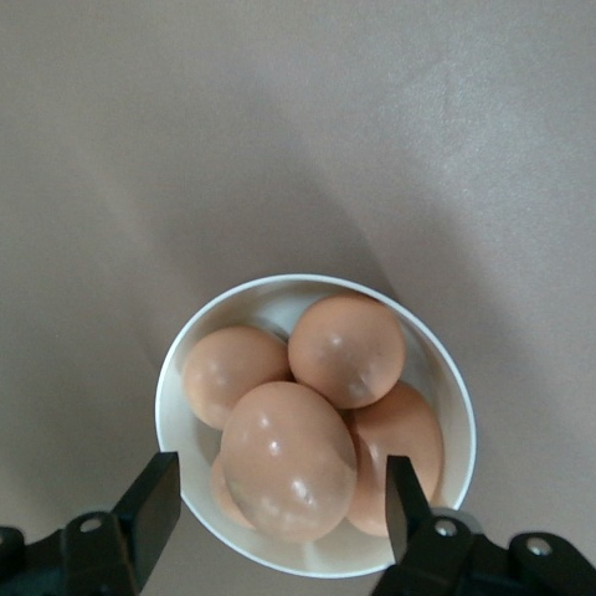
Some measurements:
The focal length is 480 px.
The egg located at 345,340 width? Answer: Approx. 4.0 cm.
Could you estimate how far the egg located at 345,340 is from the camera? Answer: Approx. 15.9 cm.
How far apart are the white bowl located at 271,303 and the egg located at 345,340 in real space, point to point? Answer: Approx. 4.1 cm.
